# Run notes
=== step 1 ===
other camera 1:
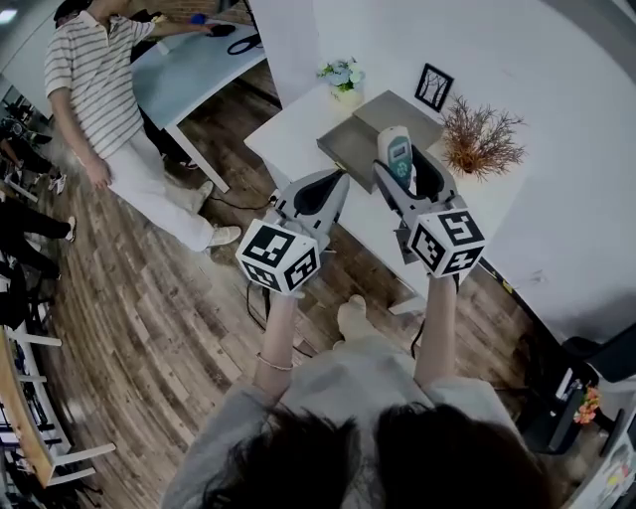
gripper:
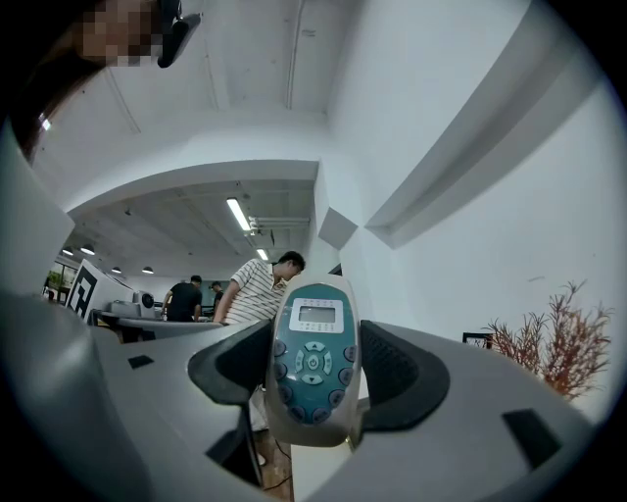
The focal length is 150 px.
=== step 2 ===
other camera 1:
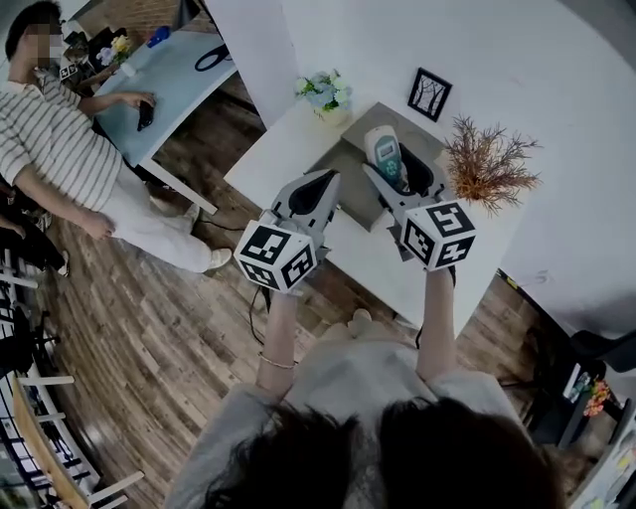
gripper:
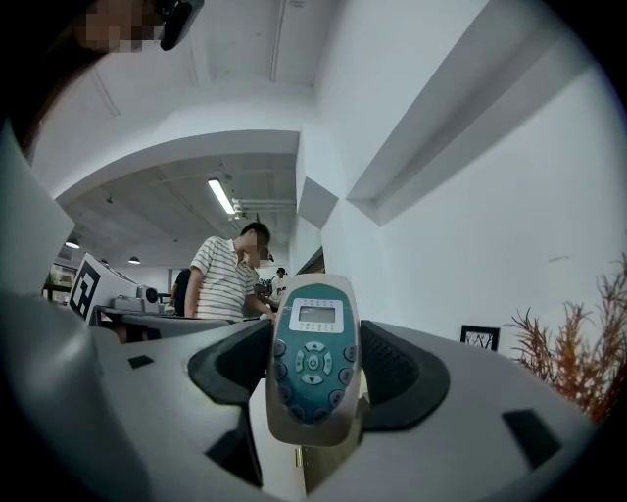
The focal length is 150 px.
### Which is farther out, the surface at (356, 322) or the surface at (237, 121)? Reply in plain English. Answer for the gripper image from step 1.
It's the surface at (237, 121).

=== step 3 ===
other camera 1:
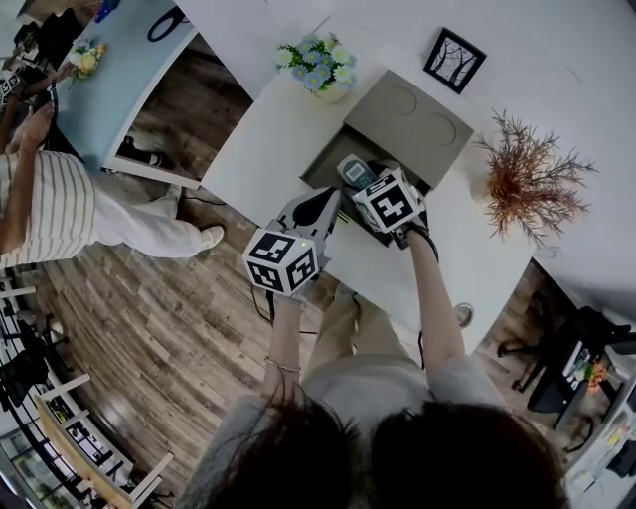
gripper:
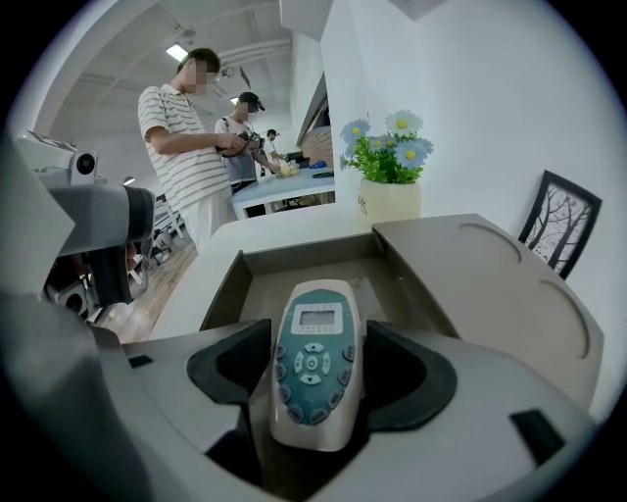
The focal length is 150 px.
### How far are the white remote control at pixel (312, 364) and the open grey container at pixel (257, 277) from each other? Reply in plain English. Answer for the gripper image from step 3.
About 5.1 inches.

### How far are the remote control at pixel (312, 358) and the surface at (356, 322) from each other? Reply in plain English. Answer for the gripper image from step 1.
approx 1.4 inches

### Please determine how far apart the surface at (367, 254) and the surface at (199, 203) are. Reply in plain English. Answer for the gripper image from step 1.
Approximately 137.7 inches.

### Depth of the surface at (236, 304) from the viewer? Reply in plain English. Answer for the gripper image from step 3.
Depth: 5.3 inches.

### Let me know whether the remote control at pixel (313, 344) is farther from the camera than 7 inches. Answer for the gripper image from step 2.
no

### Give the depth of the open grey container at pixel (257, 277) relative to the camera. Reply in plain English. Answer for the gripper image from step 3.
About 6.7 inches from the camera.

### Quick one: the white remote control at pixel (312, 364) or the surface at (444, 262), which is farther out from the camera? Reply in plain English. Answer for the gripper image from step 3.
I'd go with the surface at (444, 262).

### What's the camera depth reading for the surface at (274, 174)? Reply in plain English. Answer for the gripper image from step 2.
That's 99.4 inches.

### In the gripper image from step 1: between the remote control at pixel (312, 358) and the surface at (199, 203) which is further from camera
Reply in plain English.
The surface at (199, 203) is further.

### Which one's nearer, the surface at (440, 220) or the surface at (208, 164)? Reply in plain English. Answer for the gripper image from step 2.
the surface at (440, 220)

